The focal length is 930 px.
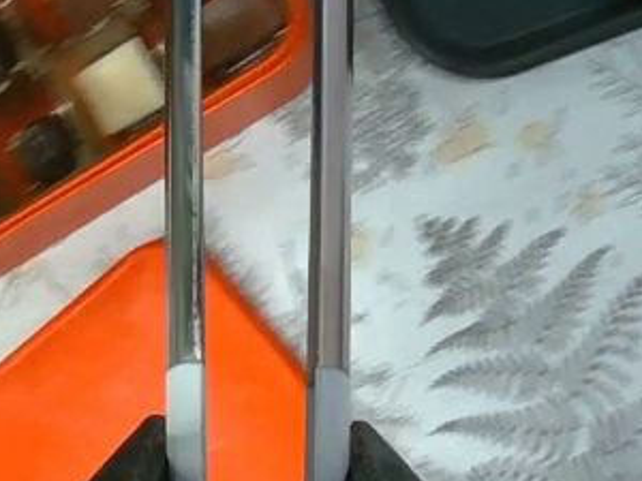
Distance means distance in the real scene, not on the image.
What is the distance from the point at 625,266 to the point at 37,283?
0.23 m

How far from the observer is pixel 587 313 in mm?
353

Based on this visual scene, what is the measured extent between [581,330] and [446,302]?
51mm

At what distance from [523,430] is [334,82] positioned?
254mm

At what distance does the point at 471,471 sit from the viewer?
1.166 ft

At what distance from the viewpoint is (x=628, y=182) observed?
0.35 meters

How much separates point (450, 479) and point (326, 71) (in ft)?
0.85

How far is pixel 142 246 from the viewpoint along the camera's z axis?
1.203 feet

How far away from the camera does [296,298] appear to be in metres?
0.36

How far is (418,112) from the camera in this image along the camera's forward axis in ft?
1.18

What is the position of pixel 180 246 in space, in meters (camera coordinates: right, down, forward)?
(-0.019, 0.001, 0.122)

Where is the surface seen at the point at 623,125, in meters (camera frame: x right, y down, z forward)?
(0.111, -0.042, 0.353)

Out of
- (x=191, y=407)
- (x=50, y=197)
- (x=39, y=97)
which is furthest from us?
(x=39, y=97)

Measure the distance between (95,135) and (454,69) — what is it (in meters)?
0.13

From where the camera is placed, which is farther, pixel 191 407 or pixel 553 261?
pixel 553 261

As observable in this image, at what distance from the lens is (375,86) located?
0.36m

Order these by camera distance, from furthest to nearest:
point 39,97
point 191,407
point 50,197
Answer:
point 39,97 → point 50,197 → point 191,407

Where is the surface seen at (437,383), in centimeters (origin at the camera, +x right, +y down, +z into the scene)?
(4.4, 5.6, 35.7)

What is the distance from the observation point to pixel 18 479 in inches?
14.37

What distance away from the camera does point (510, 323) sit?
35.5 centimetres

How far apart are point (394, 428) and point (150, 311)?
10.6 centimetres
